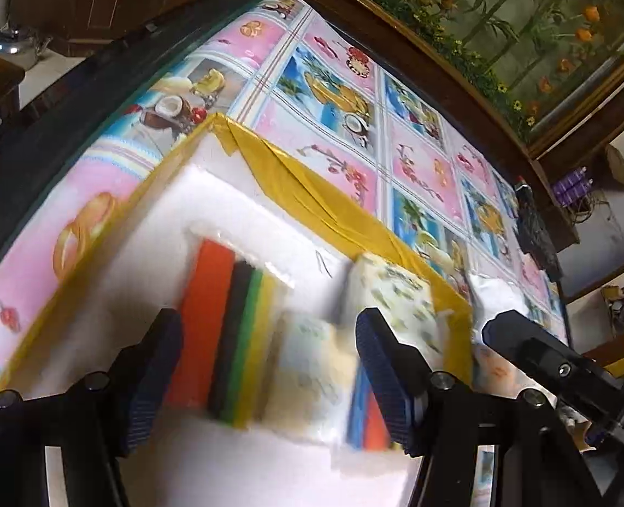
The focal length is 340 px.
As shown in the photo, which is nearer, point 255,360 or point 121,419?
point 121,419

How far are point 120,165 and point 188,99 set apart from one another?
0.08 metres

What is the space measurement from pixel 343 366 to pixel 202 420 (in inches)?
3.02

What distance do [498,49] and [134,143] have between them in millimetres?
1427

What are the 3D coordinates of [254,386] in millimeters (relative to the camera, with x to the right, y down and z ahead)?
(-24, 60, 141)

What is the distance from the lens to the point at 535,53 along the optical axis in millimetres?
990

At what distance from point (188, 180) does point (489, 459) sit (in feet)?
1.14

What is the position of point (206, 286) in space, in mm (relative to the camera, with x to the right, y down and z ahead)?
(-47, 15, 146)

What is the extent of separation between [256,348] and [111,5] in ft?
4.67

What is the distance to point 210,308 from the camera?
142mm

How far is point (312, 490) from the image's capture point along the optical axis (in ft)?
0.49

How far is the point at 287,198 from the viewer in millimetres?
201

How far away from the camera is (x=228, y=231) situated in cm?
18.5

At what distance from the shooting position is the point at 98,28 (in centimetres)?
92.3

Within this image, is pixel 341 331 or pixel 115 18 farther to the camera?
pixel 115 18

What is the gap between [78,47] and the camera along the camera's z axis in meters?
0.93

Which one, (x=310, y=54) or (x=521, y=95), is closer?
(x=310, y=54)

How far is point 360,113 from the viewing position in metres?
0.36

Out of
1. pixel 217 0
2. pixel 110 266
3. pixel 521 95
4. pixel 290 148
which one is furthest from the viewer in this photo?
pixel 521 95

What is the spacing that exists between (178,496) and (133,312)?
8.8 centimetres

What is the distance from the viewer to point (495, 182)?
1.909 feet

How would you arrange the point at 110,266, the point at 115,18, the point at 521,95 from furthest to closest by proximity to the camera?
the point at 521,95 → the point at 115,18 → the point at 110,266

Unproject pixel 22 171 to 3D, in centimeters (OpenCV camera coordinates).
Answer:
(-15.2, -4.1, 12.5)
